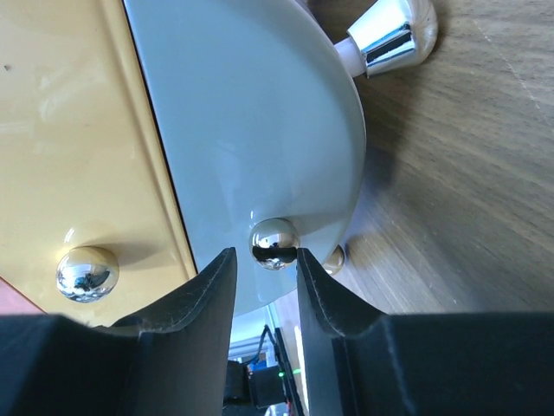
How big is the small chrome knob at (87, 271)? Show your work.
Physical span: about 2.3 cm
Opposite edges: (87, 247), (87, 302)
Span in the image = 302 - 247 = 55 px
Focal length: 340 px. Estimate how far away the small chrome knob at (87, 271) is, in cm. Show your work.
Distance from the camera = focal length * physical span / span in the image = 340 * 2.3 / 55 = 14.2 cm
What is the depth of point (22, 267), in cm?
14.0
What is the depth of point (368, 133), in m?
0.18
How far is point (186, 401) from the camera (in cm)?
7.2
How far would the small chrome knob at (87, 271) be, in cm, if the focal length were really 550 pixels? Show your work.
Distance from the camera = focal length * physical span / span in the image = 550 * 2.3 / 55 = 23.0 cm
